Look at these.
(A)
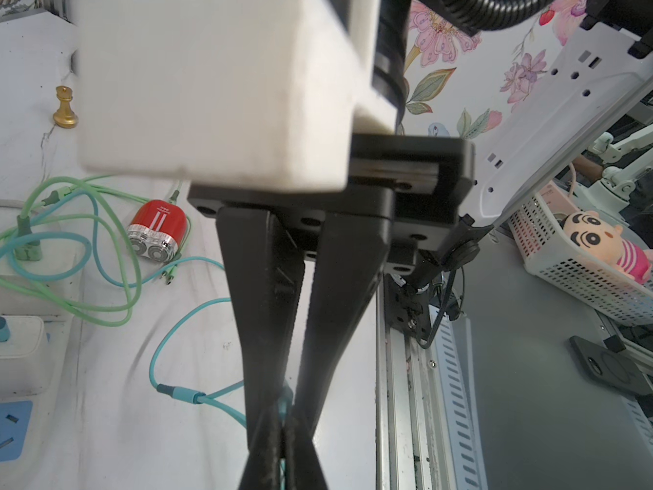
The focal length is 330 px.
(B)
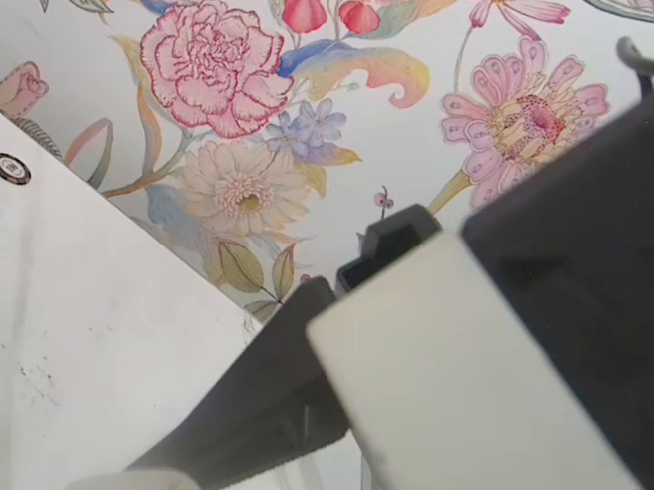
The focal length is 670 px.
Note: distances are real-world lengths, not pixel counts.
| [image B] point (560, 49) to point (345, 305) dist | 65.8 centimetres. |
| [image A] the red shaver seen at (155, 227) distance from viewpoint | 33.2 centimetres. |
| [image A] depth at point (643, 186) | 123.9 centimetres. |
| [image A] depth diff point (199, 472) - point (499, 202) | -13.4 centimetres. |
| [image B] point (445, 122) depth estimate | 70.5 centimetres. |
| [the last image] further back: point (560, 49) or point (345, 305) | Point (560, 49). |
